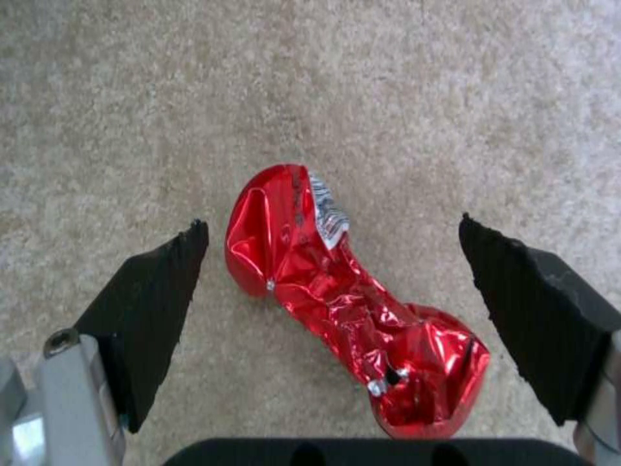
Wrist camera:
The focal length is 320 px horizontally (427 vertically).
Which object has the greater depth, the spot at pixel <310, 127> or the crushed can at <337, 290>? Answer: The spot at pixel <310, 127>
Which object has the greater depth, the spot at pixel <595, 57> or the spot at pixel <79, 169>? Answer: The spot at pixel <595, 57>
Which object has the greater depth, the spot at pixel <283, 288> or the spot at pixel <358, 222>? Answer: The spot at pixel <358, 222>
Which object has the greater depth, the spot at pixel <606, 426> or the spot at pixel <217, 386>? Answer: The spot at pixel <217, 386>
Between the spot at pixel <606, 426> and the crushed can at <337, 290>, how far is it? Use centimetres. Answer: ~8.8cm
